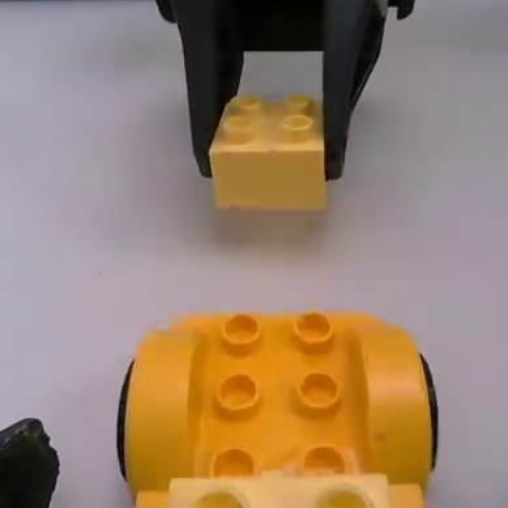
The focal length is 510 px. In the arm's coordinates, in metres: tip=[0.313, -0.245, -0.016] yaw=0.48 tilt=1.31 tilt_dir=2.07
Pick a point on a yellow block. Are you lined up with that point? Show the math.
Yellow block: pixel (265, 149)
Where the gripper would land if lowered straight down: (295, 449)
Error right in the image ~ -0.007 m
Error up in the image ~ 0.077 m
Image right, in the arm's axes = (cos(yaw), sin(yaw)) = (cos(0.48), sin(0.48)) = (0.887, 0.462)
Image up, in the arm's axes = (-sin(yaw), cos(yaw)) = (-0.462, 0.887)
Move = error right * image right + error up * image up = -0.007 * (0.887, 0.462) + 0.077 * (-0.462, 0.887) = (-0.042, 0.065) m
Goal = tip + move = (0.313, -0.245) + (-0.042, 0.065) = (0.271, -0.180) m
Distance to move = sqrt((-0.042)**2 + 0.065**2) = 0.077 m
Lined up (within 0.02 m)? 0.077 >= 0.02, so no
